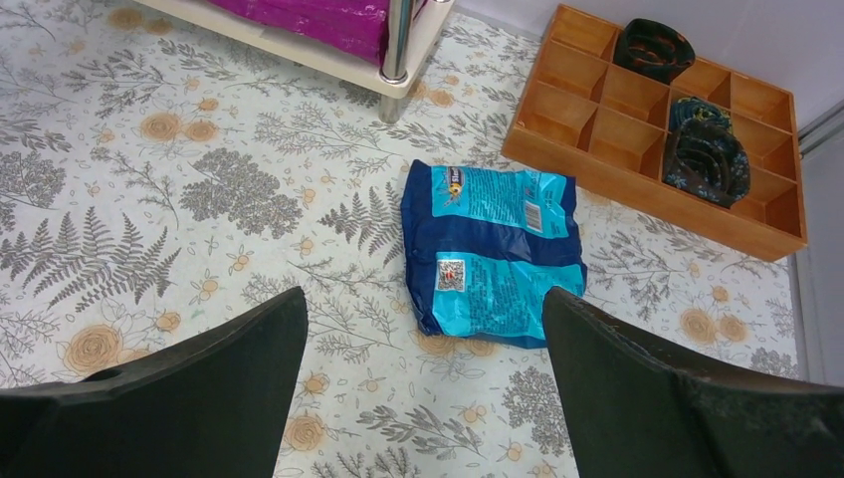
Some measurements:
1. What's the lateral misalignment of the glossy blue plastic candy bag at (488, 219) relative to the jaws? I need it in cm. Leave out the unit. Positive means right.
6.0
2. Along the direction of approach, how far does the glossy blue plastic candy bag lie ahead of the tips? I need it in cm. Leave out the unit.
20.2
